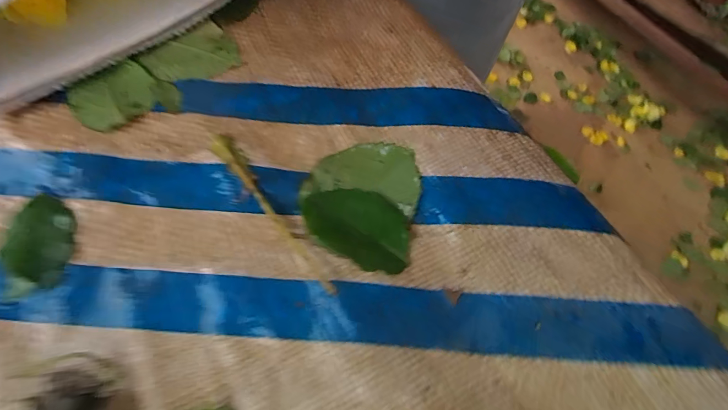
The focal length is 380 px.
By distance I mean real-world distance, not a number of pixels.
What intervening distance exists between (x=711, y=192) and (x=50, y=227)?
1533 mm

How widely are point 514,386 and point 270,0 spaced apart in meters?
0.21

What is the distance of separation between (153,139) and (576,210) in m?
0.18

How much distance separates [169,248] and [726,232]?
1.46 m

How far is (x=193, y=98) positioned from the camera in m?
0.17

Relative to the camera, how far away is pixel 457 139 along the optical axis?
6.38 inches

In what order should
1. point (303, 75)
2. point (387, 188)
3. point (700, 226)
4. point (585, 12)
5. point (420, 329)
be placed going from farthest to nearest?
point (585, 12), point (700, 226), point (303, 75), point (387, 188), point (420, 329)

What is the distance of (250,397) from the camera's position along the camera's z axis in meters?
0.12

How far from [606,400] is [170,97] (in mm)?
205

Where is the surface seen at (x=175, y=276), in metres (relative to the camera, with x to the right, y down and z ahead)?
(-0.069, 0.026, 0.141)

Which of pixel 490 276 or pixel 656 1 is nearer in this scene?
pixel 490 276

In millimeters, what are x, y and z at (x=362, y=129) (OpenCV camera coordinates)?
(-1, -33, 169)

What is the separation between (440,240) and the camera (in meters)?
0.15

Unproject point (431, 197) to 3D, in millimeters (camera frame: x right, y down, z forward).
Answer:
(27, -3, 152)

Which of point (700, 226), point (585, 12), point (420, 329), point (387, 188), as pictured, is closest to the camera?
point (420, 329)

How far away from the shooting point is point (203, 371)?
0.415 ft

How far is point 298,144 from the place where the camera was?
166 mm

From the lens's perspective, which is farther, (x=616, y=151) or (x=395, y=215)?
(x=616, y=151)

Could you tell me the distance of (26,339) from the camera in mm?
127

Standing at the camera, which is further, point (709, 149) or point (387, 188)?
point (709, 149)

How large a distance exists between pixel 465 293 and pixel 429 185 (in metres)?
0.04

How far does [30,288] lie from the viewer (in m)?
0.13

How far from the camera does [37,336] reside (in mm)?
128
